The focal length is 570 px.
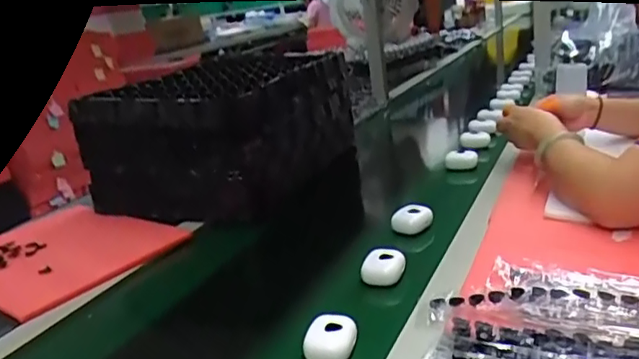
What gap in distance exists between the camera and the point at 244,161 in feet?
2.81

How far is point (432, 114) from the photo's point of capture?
1.96m

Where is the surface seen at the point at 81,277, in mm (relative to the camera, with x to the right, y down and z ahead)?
(-326, 134, 788)

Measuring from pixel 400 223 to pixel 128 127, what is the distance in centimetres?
44.8

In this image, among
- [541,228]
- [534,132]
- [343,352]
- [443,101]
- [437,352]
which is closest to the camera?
[437,352]

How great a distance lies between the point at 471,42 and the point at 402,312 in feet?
5.22

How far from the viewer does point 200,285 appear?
2.915 ft

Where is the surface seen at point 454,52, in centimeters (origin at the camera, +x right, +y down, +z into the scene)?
(45.9, -43.2, 195.3)

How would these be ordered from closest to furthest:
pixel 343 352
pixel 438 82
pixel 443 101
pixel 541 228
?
pixel 343 352
pixel 541 228
pixel 438 82
pixel 443 101

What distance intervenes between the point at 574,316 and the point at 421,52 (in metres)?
1.32

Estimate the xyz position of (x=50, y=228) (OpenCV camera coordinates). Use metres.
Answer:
(-0.440, 0.081, 0.942)

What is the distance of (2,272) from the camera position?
0.82 m

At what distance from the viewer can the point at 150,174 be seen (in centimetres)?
91.7

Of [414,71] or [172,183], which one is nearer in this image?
[172,183]

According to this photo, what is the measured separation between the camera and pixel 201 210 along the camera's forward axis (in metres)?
0.90

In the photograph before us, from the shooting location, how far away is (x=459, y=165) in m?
0.96

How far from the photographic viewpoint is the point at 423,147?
208.8cm

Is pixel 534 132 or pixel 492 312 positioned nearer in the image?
pixel 492 312

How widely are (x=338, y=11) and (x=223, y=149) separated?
82.2 cm

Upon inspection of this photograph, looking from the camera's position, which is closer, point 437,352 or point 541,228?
point 437,352

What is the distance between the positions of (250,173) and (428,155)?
1337 mm

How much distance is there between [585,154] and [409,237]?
0.25 meters

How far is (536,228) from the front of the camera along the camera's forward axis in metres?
0.74
